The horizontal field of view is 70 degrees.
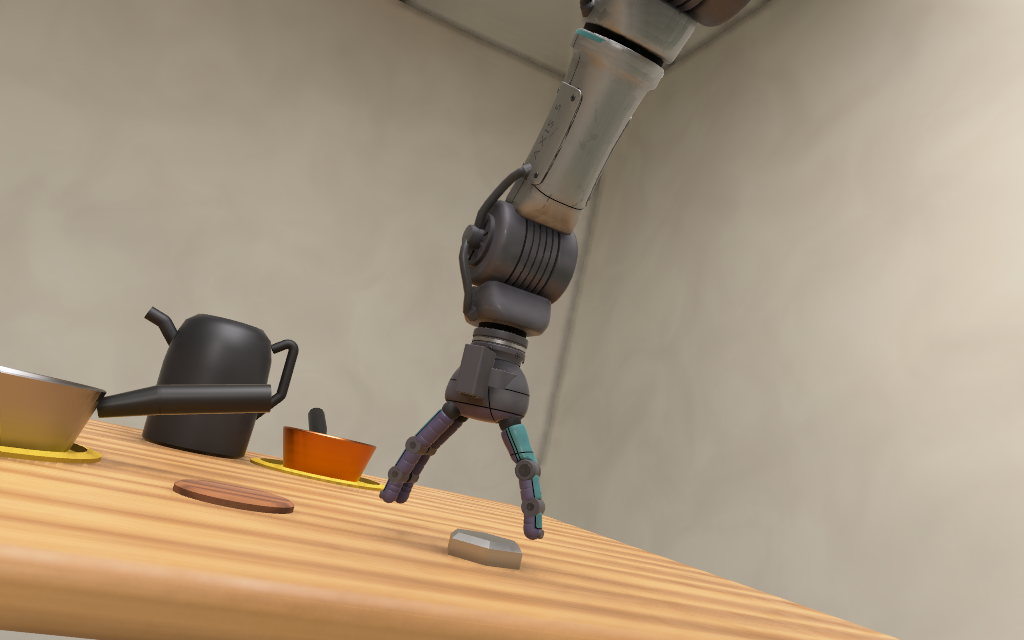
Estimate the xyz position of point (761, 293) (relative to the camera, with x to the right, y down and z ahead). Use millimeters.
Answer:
(758, -81, 2213)

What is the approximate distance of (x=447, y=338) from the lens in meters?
3.06

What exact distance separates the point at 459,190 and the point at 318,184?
59.6cm

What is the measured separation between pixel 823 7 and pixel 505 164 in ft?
4.62

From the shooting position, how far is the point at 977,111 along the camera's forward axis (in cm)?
171.5

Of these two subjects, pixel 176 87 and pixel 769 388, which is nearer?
pixel 769 388

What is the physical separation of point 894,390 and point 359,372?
6.286 ft

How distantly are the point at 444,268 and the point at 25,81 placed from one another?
1.62 m

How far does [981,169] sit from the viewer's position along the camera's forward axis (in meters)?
1.66

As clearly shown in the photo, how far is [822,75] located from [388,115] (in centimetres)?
167.5

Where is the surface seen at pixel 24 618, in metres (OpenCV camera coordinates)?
(-0.162, 0.099, 0.243)

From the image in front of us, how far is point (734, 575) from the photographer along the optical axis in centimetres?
199.5

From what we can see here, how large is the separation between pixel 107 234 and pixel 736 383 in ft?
7.20

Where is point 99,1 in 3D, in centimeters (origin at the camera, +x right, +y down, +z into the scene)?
(-148.7, -114.8, 262.5)

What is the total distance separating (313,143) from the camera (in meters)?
2.90

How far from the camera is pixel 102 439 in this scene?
2.267ft

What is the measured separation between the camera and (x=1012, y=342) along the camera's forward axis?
1.49 m

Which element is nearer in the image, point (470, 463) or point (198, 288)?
point (198, 288)

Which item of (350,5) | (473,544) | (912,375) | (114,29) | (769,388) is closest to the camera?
(473,544)

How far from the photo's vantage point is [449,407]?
0.48 m

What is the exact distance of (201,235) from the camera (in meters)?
2.70

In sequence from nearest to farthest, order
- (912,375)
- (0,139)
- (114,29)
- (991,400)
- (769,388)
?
(991,400) → (912,375) → (769,388) → (0,139) → (114,29)
